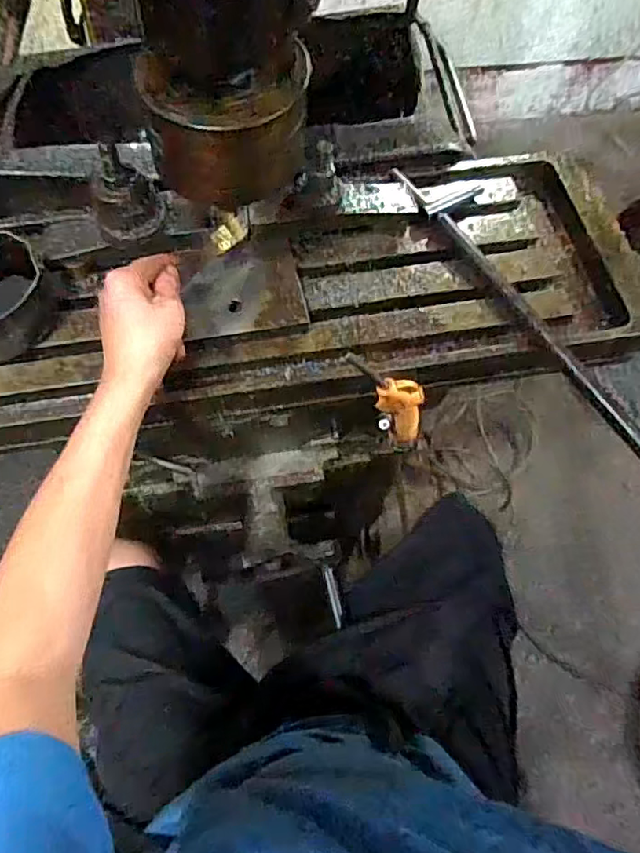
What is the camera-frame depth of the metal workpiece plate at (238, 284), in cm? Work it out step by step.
Opposite edges: (183, 295), (304, 295)
Physical size parallel to the image plane ≈ 11.2 cm
Size in pixels = 304 - 183 = 121 px
Focal length ≈ 580 px
Depth = focal length · physical size / size in pixels = 580 · 11.2 / 121 = 53.7 cm
